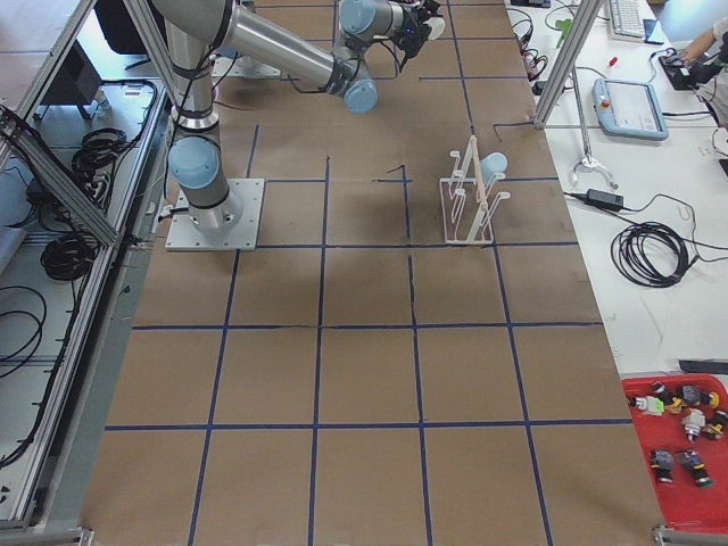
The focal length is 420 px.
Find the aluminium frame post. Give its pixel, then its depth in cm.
(582, 23), 110.3 cm
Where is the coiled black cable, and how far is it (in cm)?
(650, 255), 122.8 cm
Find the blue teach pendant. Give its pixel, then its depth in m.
(622, 108), 1.518 m
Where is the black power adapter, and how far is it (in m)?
(601, 197), 1.330 m
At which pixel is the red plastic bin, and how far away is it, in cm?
(686, 504), 91.9 cm
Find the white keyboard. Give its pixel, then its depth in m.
(631, 23), 1.767 m
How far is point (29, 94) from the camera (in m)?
1.48
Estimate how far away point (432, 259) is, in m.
1.16
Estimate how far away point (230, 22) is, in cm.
75.4
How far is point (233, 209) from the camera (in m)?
1.18
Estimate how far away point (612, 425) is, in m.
0.93
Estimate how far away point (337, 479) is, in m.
0.89
